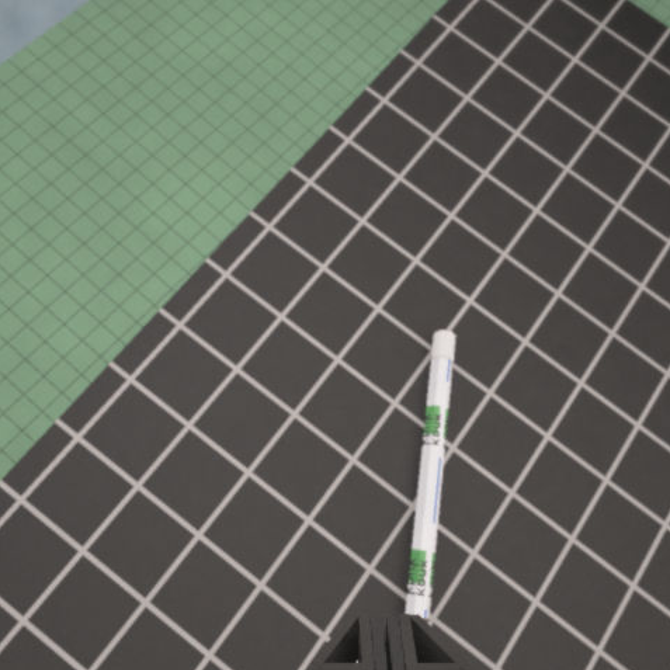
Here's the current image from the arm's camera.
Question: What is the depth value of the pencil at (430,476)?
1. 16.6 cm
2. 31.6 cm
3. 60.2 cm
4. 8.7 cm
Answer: 2.

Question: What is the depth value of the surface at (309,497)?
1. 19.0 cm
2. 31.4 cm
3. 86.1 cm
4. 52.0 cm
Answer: 2.

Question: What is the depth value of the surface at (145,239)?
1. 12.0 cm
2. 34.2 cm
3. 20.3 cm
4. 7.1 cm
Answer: 2.

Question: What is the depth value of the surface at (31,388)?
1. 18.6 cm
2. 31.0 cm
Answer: 2.

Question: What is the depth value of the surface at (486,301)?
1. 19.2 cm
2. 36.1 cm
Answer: 2.

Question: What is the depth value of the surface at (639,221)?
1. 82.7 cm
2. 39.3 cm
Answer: 2.

